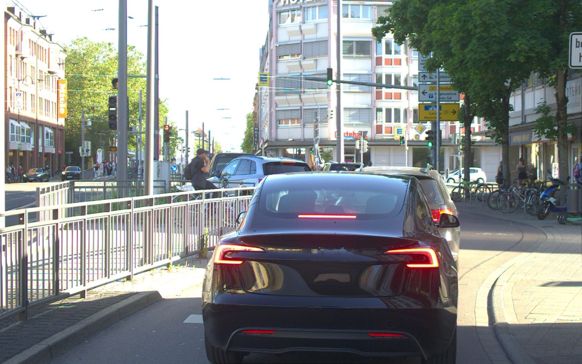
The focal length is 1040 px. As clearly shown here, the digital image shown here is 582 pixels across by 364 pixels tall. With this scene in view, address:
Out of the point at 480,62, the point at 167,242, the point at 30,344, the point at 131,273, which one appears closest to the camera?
the point at 30,344

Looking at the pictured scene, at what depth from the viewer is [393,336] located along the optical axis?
676cm

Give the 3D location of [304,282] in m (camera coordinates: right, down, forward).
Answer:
(0.10, 0.68, 6.90)

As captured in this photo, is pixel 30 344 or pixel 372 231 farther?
pixel 30 344

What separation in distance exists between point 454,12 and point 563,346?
22533 mm

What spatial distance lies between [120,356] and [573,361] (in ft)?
11.5

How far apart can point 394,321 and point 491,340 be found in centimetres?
266

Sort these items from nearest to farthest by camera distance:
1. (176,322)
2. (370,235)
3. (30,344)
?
(370,235) < (30,344) < (176,322)

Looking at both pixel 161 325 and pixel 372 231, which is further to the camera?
pixel 161 325

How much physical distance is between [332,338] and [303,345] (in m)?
0.19

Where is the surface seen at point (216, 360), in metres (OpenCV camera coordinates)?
(-0.53, 1.32, 7.60)

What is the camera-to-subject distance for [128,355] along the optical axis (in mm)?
8181

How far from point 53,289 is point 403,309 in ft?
17.9

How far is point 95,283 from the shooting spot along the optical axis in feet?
34.2

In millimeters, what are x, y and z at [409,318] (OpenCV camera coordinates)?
(788, 911, 6823)

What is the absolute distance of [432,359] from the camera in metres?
7.03

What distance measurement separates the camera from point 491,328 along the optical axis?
9.80m

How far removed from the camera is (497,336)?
30.6ft

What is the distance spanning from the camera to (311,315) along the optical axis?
6.83 metres

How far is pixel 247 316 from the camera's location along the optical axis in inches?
276

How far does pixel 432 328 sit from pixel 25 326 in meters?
3.73

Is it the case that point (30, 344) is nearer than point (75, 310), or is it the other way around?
point (30, 344)

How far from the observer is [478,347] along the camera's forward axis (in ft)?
28.8
